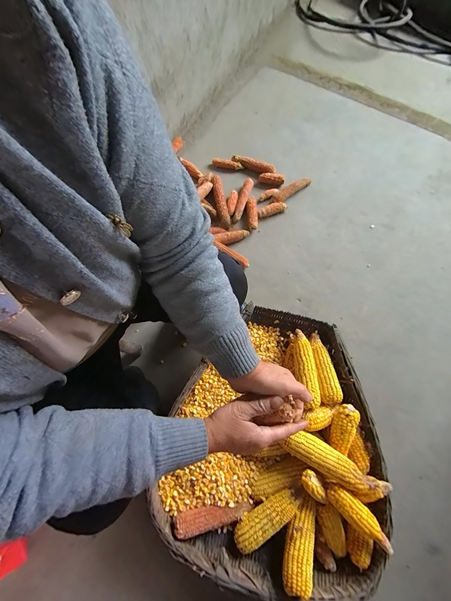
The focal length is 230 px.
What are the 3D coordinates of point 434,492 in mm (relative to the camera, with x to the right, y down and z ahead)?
(550, 507, 599)

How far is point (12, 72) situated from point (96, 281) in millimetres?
126

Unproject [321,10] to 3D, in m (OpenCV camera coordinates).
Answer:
(0.473, -1.425, 1.117)

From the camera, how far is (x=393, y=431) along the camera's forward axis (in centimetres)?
65.8

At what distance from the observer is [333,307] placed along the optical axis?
2.480 feet

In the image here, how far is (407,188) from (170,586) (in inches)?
58.01

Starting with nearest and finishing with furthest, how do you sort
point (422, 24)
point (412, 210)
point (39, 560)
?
point (39, 560) → point (412, 210) → point (422, 24)

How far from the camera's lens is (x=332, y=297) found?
767mm

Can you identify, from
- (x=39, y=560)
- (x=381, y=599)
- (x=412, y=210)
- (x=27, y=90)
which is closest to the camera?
(x=27, y=90)

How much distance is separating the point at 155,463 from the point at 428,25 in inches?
79.01

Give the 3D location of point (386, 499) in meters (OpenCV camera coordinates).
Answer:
(0.350, 0.433, 0.495)

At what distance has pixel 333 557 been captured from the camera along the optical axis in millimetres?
500

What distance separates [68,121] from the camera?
12.9 cm

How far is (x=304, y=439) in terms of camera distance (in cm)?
52.0

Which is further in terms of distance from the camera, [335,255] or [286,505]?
[335,255]

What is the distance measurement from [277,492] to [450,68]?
73.82 inches

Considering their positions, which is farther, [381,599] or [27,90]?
[381,599]

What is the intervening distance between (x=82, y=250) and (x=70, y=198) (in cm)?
4.2

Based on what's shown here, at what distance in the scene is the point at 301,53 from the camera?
1190 millimetres

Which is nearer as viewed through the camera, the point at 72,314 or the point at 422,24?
the point at 72,314

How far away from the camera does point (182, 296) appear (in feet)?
0.977

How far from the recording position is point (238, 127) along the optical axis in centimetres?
109.3

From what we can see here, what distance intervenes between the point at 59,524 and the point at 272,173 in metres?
1.051
